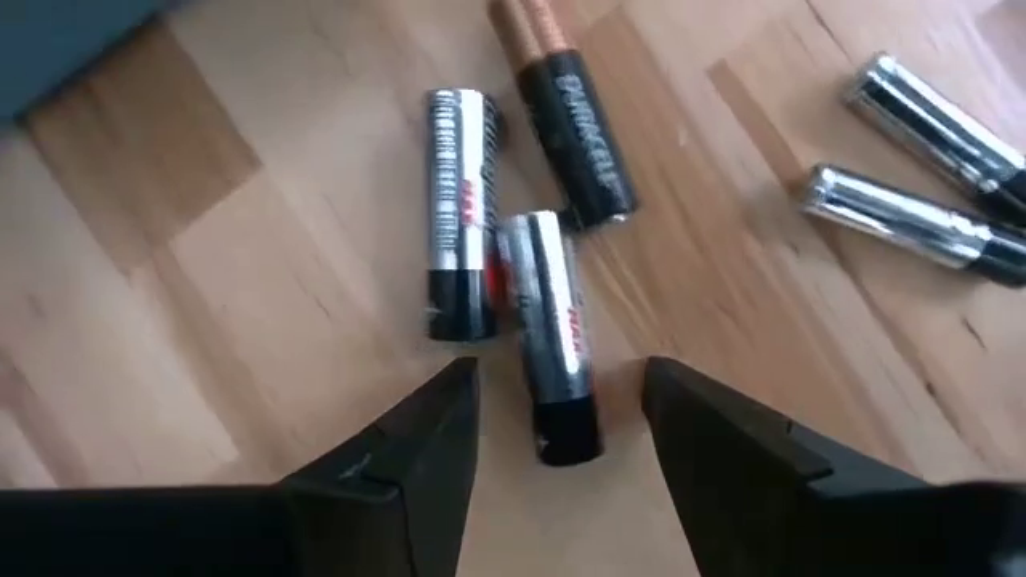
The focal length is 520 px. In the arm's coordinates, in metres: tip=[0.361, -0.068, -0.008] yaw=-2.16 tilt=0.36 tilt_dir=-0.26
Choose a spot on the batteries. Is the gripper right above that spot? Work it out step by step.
Batteries: at (545, 327)
Where the gripper would land: (573, 378)
Error right in the image ≈ -0.006 m
Error up in the image ≈ 0.012 m
Image right, in the arm's axes = (cos(yaw), sin(yaw)) = (cos(-2.16), sin(-2.16)) = (-0.556, -0.831)
Image up, in the arm's axes = (-sin(yaw), cos(yaw)) = (0.831, -0.556)
Move = error right × image right + error up × image up = -0.006 × (-0.556, -0.831) + 0.012 × (0.831, -0.556) = (0.013, -0.002) m
Goal = tip + move = (0.361, -0.068) + (0.013, -0.002) = (0.374, -0.070) m
Distance to move = √(0.013² + (-0.002)²) = 0.013 m
Lined up (within 0.02 m)? 0.013 < 0.02, so yes
